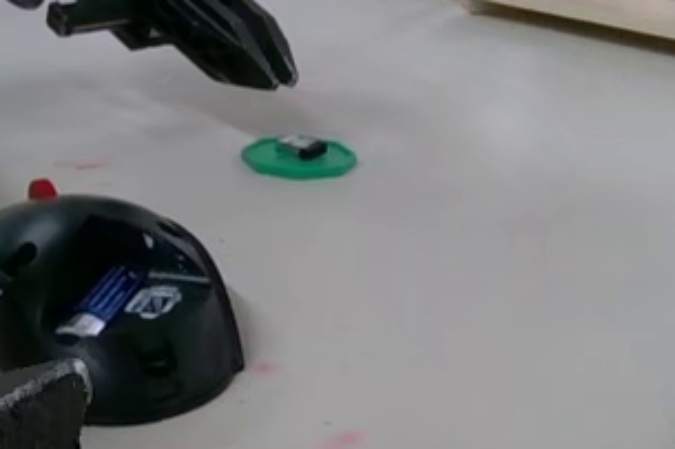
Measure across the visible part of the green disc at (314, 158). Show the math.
Real size ~ 4.6 cm
Endpoints: (244, 158), (355, 158)
Apparent size = 355 - 244 = 111 px
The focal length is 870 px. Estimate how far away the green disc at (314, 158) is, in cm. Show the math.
Depth = focal length * real size / apparent size = 870 * 4.6 / 111 = 36.1 cm
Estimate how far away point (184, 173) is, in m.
0.345
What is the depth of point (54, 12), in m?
0.364
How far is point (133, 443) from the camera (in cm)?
19.0
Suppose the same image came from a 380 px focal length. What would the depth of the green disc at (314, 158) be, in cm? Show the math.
Depth = focal length * real size / apparent size = 380 * 4.6 / 111 = 15.7 cm
